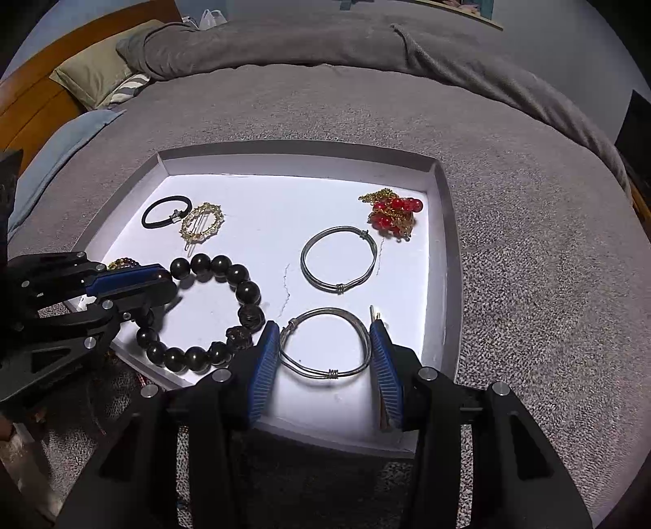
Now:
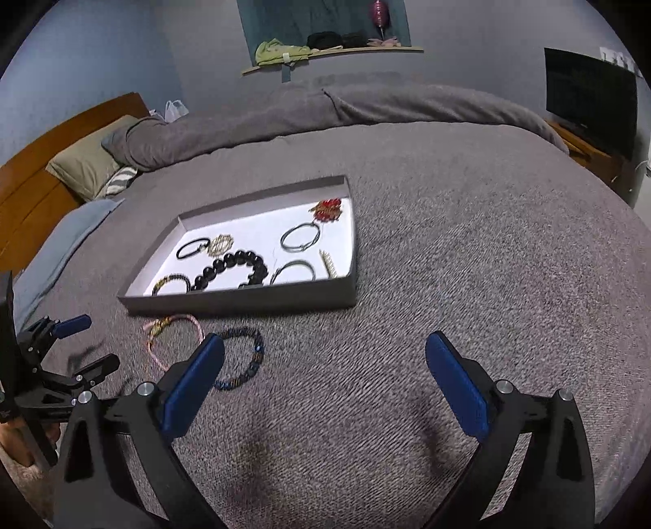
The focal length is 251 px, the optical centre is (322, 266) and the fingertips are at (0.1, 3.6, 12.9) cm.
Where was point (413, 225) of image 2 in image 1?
[519, 297]
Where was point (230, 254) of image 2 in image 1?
[204, 258]
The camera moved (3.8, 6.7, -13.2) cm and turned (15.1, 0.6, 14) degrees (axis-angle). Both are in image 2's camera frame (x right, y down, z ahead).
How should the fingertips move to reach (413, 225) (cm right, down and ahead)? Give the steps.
In image 1: (519, 297)
Lens distortion: too large to triangulate
Depth ~ 26.5 cm
Right of the camera ~ 10.3 cm
Down from the camera ~ -4.7 cm
Offset = (right, down, depth) - fingertips = (10.3, -4.7, 26.5) - (0.1, 3.6, 12.9) = (10.2, -8.3, 13.6) cm
Is that point where the fingertips would close? no
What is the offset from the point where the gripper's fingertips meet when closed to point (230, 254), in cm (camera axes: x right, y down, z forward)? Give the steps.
In image 1: (204, 258)
Lens distortion: small
With the camera's turn undone = (204, 258) rotated by (-15.1, -0.6, -14) degrees = (206, 356)
Parallax in y = 356 - 254 = 102 px
Pixels from centre = 356 - 266 = 90 px
Depth = (focal length * move down - pixels from centre * move ahead) / parallax = (251 * 6.7 - 90 * (-13.2)) / 102 = (1681.7 - (-1188)) / 102 = 2869.7 / 102 = 28.1 cm
Right of the camera ~ -10.7 cm
Down from the camera ~ -1.4 cm
Offset = (right, down, depth) - fingertips = (-10.7, -1.4, 28.1) - (0.1, 3.6, 12.9) = (-10.8, -5.0, 15.2) cm
Is that point where the fingertips would close? no
